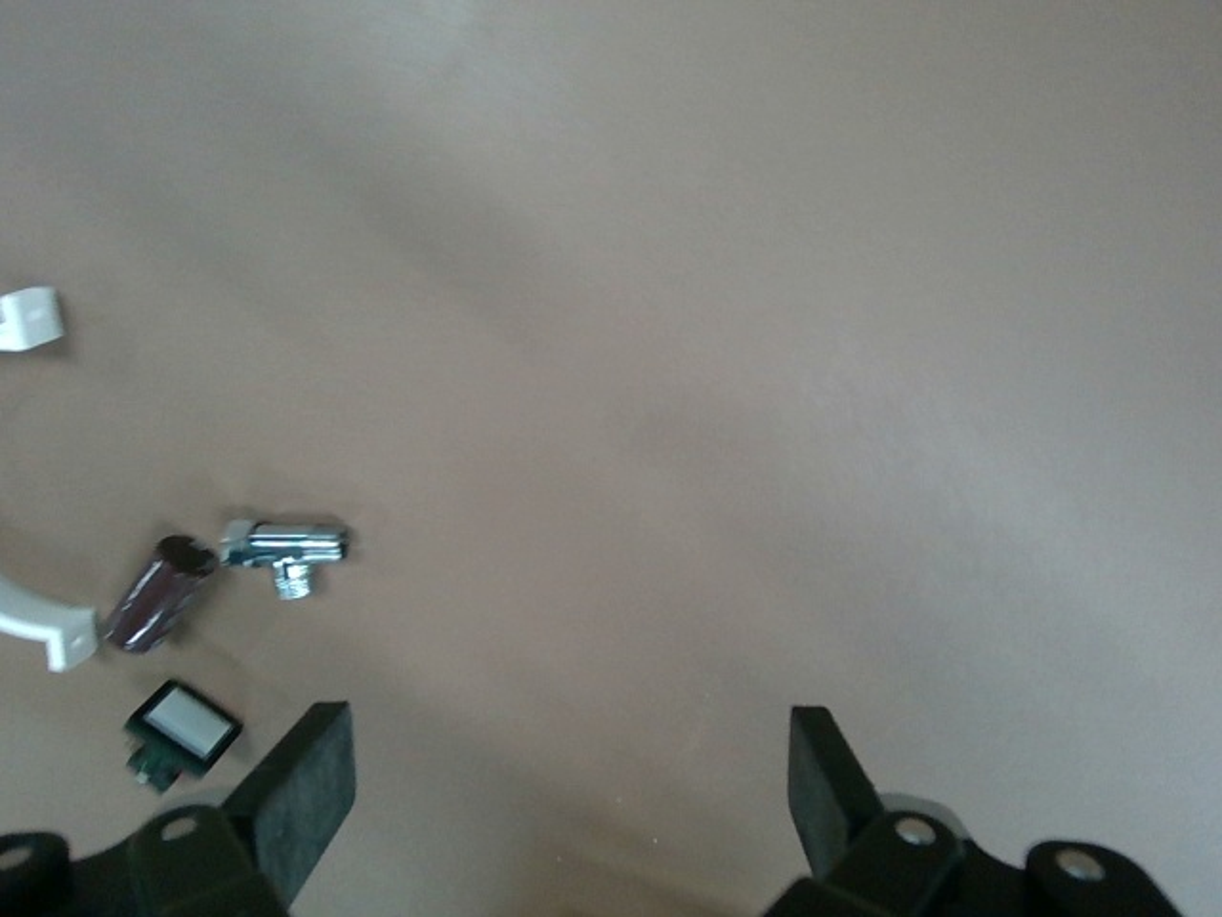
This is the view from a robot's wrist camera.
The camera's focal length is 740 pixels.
If you rotated this photo by 180 degrees, would the dark brown cylinder at (157, 595) be the higher of the two, compared with the white curved strip?
yes
If the goal is to get the white curved strip farther from the photo's vertical midline, should I tap its right or left side?
right
If the white curved strip swapped spots with whatever lies at the centre of the frame, would the centre item head right or left?
left
To spot the dark brown cylinder at (157, 595) near the beginning of an edge-to-edge sweep of the photo, should the sweep begin at the right or left edge?
left
